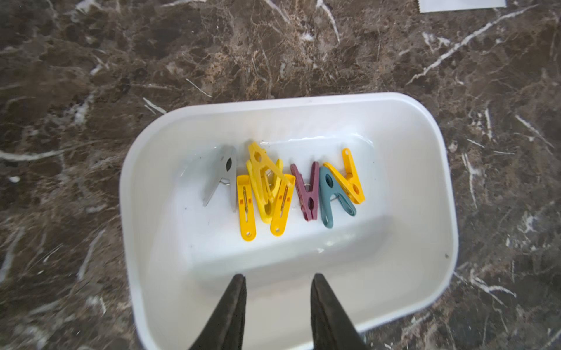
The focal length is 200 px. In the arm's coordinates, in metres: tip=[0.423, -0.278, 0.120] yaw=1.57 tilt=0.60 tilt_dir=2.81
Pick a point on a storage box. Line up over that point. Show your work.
Storage box: pixel (425, 181)
Spot straight below the gripper: (255, 240)
Error right in the picture ≈ 0.150 m
Error up in the picture ≈ 0.053 m
Picture right, in the arm's axes = (cos(yaw), sin(yaw)) = (cos(1.57), sin(1.57)) = (0.001, 1.000)
Picture up, in the arm's axes = (-sin(yaw), cos(yaw)) = (-1.000, 0.001)
Move = error right × picture right + error up × picture up = 0.150 × (0.001, 1.000) + 0.053 × (-1.000, 0.001) = (-0.053, 0.150) m
New position = tip + move = (0.423, -0.278) + (-0.053, 0.150) = (0.370, -0.128) m
Length of the move = √((-0.053)² + 0.150²) = 0.159 m
Lined up to begin with (within 0.02 m)? 0.159 ≥ 0.02, so no
